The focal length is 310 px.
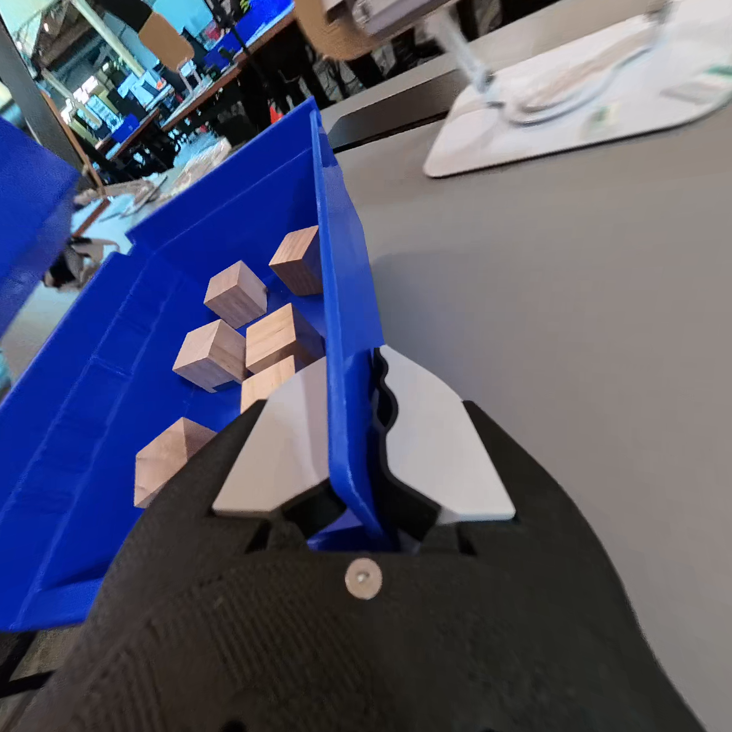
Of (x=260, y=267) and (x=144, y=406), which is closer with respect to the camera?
(x=144, y=406)

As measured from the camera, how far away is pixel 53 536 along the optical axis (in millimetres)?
171

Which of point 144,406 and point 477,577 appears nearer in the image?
point 477,577

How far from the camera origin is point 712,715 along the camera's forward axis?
104 millimetres

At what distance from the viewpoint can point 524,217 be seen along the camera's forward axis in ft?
0.794

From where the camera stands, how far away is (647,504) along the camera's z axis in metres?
0.135

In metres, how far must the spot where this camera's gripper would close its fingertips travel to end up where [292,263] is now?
0.134

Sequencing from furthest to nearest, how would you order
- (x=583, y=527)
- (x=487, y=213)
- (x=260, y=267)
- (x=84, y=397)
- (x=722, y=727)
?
(x=260, y=267), (x=487, y=213), (x=84, y=397), (x=722, y=727), (x=583, y=527)

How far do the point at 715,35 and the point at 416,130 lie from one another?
0.259 meters

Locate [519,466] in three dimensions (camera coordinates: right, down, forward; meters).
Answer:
(0.038, 0.025, 0.076)

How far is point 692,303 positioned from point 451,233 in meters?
0.170

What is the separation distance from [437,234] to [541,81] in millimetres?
186

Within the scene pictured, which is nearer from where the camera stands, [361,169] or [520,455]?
[520,455]

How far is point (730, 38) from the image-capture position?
0.220 m

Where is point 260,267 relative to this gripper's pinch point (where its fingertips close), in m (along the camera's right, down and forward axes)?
(-0.107, -0.094, 0.168)

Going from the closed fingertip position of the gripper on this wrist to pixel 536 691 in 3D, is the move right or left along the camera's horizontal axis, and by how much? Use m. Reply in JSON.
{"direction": "right", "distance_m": 0.022}

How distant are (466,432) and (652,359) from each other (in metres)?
0.142

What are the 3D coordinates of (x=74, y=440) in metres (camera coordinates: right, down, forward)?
(-0.184, 0.047, 0.194)

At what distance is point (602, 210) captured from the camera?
212 mm

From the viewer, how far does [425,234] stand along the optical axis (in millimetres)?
290

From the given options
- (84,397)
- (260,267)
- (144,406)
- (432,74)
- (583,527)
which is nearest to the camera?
(583,527)

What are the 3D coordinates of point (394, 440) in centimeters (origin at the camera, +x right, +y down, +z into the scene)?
(0.8, 2.0, 8.2)

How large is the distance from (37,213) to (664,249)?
0.588 metres

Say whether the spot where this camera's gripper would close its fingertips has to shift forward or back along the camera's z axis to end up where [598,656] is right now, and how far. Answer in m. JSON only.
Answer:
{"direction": "back", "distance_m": 0.103}

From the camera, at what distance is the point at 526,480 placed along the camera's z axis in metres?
0.072

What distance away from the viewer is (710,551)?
120 millimetres

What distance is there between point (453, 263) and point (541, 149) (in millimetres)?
125
